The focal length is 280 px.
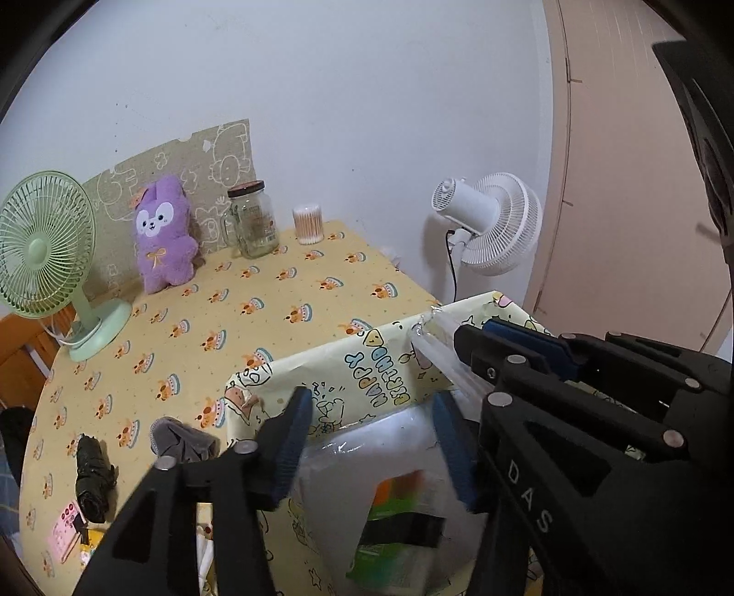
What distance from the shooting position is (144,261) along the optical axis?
40.0 centimetres

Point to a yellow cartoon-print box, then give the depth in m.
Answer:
[368, 371], 0.173 m

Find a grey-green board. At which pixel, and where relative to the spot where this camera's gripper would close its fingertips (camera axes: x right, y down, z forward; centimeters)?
[219, 150], offset (-31.1, -38.7, 31.5)

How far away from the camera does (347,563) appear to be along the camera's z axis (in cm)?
12.5

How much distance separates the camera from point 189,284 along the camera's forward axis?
0.446m

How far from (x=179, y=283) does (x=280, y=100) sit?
43.1 centimetres

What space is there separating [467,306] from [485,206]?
1.743 feet

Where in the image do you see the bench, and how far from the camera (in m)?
(275, 294), 0.391 m

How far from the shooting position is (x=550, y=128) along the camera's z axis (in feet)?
2.341

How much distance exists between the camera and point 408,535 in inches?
4.18

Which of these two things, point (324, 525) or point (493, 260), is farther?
point (493, 260)

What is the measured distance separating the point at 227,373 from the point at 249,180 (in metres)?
0.446

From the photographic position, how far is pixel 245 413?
0.434 feet

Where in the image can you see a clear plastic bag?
(408,462)

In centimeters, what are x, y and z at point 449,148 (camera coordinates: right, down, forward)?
(22.5, -49.1, 67.5)

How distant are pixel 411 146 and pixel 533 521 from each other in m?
0.772

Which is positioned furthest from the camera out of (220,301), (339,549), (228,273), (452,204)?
(452,204)

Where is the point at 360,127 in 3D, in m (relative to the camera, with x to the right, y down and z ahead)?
(-0.023, -0.453, 0.548)

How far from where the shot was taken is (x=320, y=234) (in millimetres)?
542

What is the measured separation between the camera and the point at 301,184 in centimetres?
57.4
